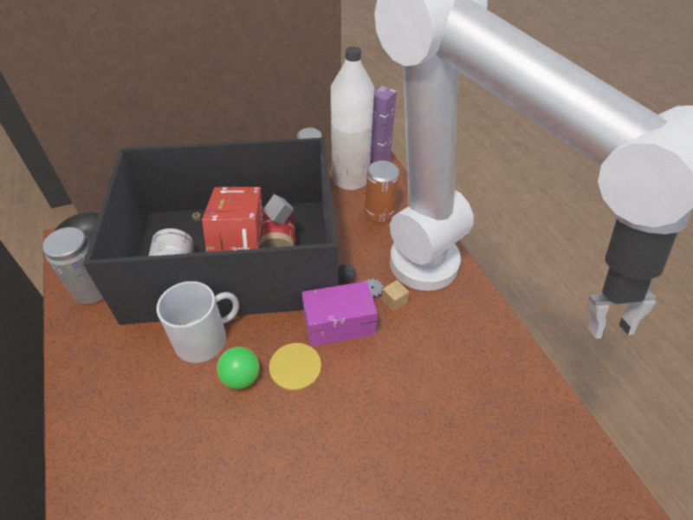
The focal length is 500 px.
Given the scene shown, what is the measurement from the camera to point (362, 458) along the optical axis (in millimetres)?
752

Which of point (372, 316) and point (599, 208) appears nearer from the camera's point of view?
point (372, 316)

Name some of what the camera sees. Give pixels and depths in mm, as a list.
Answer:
- coaster (294, 367): 848 mm
- box (382, 124): 1081 mm
- block (278, 210): 936 mm

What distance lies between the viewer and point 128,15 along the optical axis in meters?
1.151

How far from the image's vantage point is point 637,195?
22.59 inches

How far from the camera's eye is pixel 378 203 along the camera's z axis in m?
1.039

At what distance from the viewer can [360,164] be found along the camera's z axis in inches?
43.56

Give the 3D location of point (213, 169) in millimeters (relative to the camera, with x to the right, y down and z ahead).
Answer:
(-274, -186, 1023)

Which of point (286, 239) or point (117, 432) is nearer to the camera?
point (117, 432)

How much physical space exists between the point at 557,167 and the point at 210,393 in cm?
215.6

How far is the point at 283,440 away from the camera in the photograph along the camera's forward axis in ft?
2.522

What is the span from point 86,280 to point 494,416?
738 mm

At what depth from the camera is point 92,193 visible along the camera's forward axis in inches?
56.76

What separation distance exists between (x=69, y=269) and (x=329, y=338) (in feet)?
1.517

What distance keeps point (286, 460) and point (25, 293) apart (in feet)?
2.453

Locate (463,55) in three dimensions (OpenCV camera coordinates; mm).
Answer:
(151, -264, 639)

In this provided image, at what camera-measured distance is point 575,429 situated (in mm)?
785

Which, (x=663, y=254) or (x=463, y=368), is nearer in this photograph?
(x=663, y=254)
